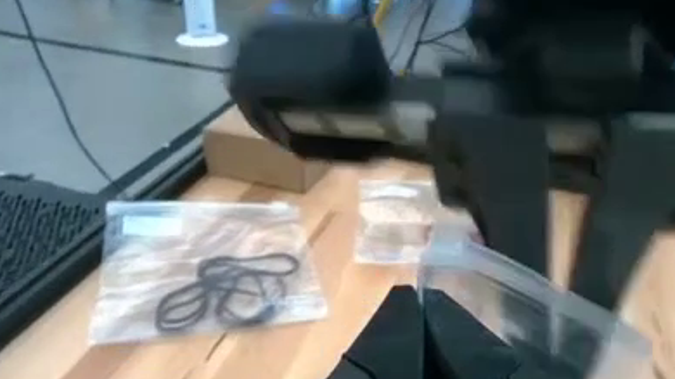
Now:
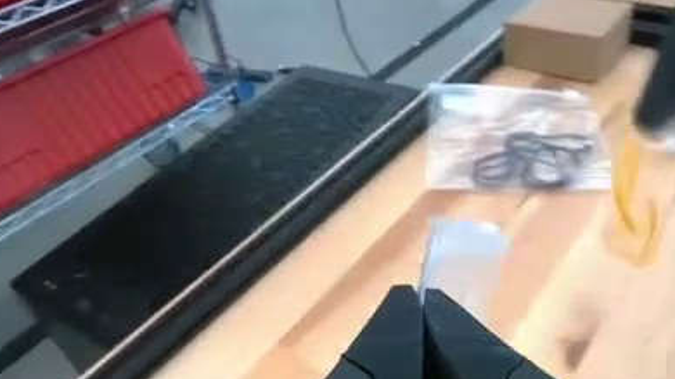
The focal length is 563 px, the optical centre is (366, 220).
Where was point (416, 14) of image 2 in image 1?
[166, 115]
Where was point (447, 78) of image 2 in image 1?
[134, 195]
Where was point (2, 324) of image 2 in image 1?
out of view
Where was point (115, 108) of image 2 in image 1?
out of view
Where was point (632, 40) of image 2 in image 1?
hidden
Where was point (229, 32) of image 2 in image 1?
out of view
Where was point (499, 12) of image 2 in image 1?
hidden
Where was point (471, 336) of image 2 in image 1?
on the gripper
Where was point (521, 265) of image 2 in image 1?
out of view
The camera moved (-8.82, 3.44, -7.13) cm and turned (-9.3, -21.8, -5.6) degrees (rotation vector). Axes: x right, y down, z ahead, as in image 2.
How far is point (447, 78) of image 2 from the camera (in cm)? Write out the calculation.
Same point in image 1: (134, 195)
Lens distortion: small
Without the rotation = (134, 195) rotated by (9.3, 21.8, 5.6) degrees = (365, 95)
Disparity in x = 365 - 447 = -82 px
Pixels from centre = 365 - 366 = -1 px
Depth = (focal length × move right - pixels from centre × move ahead) / disparity = (563 × (-8.82) - (-1) × (-7.13)) / (-82) = (-4965.66 - 7.13) / (-82) = -4972.79 / (-82) = 60.6 cm
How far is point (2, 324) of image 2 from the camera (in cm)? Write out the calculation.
Same point in image 1: out of view, so can't triangulate
Depth by eye ≈ 141.3 cm
